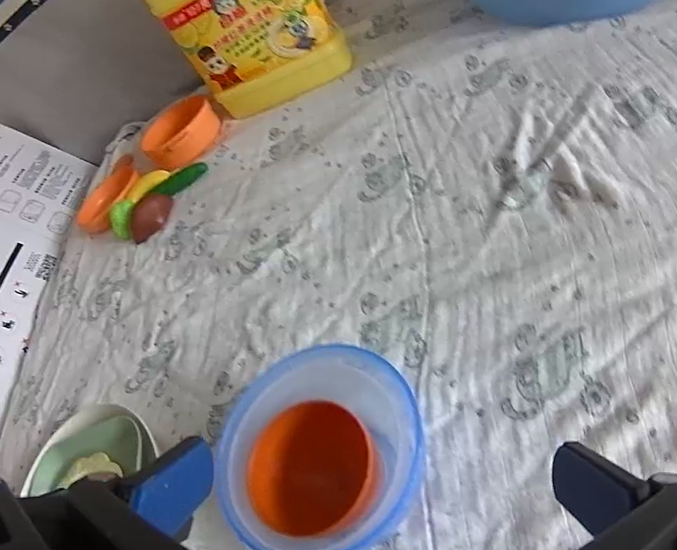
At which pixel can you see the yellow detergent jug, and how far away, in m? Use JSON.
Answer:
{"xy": [248, 13], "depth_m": 0.451}

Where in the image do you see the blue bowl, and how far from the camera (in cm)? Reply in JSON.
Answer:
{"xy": [397, 411], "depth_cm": 21.8}

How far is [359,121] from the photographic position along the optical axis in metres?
0.43

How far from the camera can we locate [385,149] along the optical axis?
40.1cm

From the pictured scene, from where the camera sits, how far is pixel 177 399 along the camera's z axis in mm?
346

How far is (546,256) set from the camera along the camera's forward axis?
275 millimetres

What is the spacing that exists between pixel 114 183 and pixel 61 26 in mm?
274

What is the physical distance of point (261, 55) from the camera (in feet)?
1.59

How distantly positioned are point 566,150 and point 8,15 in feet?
2.51

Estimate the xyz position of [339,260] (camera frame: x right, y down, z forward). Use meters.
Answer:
(0.000, -0.010, 0.352)

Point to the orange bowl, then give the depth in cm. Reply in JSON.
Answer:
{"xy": [312, 471], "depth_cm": 22.8}

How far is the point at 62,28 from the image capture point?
619 millimetres

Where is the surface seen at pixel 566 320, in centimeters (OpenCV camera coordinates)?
(11.4, 2.2, 24.7)

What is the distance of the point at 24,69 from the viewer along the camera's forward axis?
0.67 metres

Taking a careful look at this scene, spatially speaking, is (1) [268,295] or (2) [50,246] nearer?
(1) [268,295]

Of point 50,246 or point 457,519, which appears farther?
point 50,246

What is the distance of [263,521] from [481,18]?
466 mm

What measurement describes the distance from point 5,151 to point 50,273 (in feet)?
0.84

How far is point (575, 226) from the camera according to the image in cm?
27.7

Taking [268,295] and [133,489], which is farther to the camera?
[268,295]
